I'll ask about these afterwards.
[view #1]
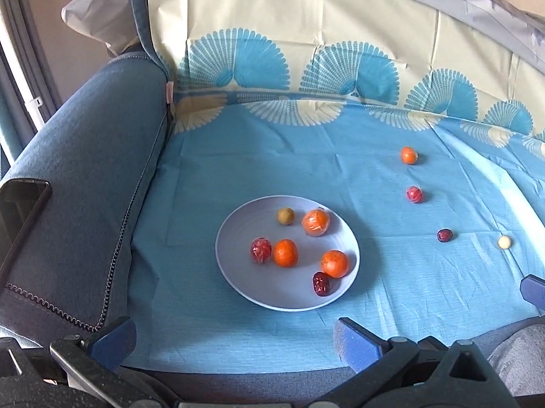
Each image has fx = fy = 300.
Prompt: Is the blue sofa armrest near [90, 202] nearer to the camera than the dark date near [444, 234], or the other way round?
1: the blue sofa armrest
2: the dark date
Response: 1

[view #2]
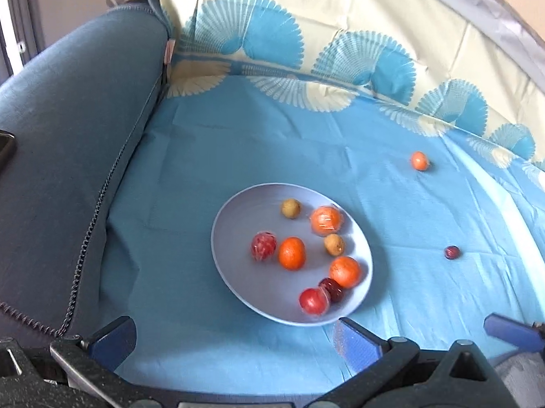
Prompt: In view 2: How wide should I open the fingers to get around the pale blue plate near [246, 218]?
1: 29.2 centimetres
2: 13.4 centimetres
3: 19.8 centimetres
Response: 3

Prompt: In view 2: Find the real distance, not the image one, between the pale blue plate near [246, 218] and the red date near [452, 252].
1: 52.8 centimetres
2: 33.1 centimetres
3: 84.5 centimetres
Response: 2

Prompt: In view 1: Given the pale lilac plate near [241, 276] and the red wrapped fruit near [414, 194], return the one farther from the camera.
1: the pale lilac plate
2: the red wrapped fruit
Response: 2

